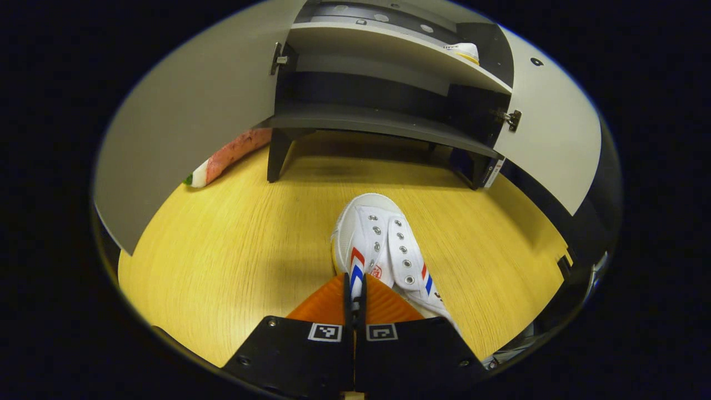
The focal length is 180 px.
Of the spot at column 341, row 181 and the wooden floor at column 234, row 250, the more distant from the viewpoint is the spot at column 341, row 181.
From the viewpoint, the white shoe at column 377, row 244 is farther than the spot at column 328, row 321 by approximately 8.7 cm.
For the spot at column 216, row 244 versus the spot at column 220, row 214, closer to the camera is the spot at column 216, row 244.
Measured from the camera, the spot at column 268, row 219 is 22.2 cm away.
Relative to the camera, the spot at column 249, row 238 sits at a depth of 19.2 cm.
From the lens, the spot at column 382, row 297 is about 10.1 cm away.
